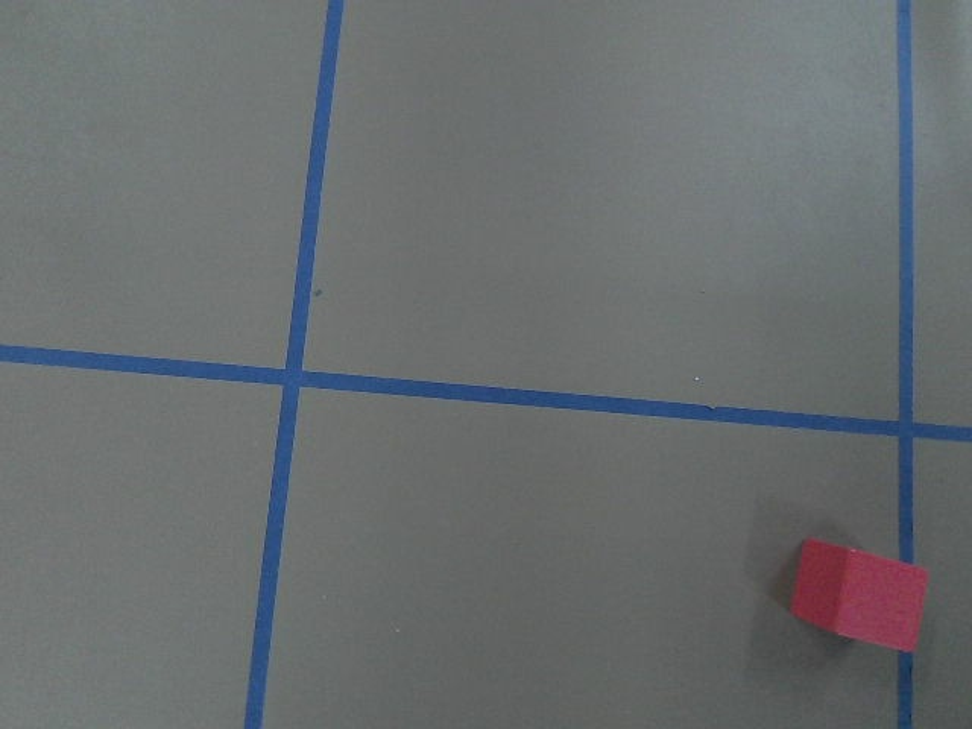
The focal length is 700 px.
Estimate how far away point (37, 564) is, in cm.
41.0
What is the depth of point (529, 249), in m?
0.460
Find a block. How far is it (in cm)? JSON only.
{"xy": [861, 596], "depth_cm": 40.3}
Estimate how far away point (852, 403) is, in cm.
46.7
